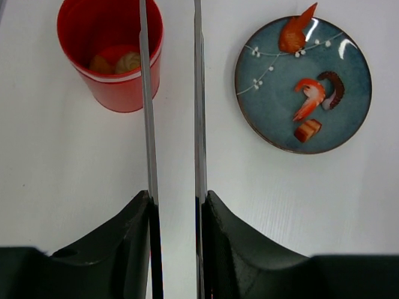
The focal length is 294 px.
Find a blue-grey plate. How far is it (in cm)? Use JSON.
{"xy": [269, 99], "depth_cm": 44.5}
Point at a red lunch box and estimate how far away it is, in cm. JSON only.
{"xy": [111, 47], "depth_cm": 41.8}
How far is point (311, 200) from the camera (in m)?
0.446
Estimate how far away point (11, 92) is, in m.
0.429
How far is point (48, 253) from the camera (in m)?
0.416
